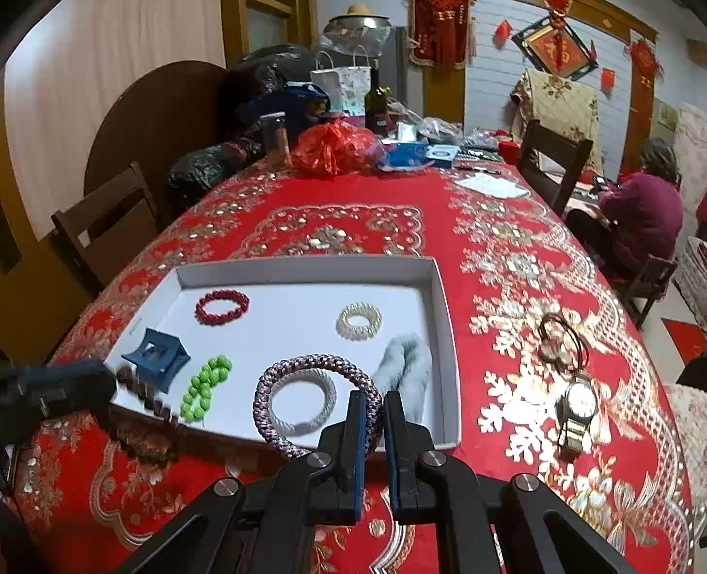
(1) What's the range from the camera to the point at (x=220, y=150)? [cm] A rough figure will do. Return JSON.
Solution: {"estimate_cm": 94}
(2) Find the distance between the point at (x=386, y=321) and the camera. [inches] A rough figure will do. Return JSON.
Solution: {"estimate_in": 11}
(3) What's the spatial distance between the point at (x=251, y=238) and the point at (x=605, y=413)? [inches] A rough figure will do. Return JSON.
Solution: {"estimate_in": 21}
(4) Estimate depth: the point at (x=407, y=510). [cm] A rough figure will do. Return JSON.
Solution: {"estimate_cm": 6}
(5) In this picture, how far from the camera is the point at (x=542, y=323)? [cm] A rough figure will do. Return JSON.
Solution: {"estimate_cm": 27}
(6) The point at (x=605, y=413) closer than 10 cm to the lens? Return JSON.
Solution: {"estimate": false}
